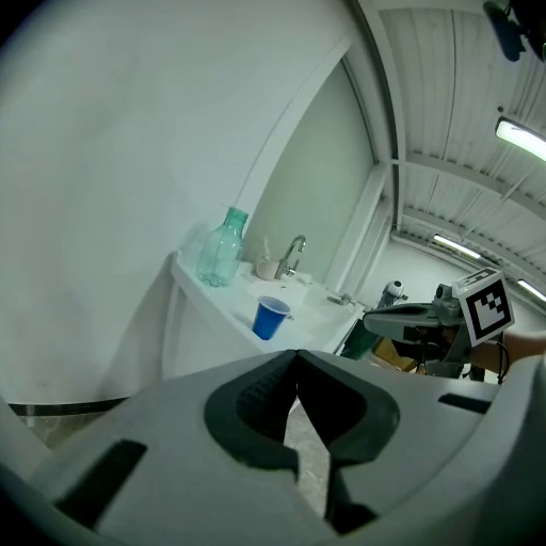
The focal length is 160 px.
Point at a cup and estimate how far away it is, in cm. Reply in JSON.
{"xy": [269, 316], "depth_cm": 30.7}
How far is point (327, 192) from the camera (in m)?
1.324
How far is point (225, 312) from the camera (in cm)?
30.6
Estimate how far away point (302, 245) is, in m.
0.723
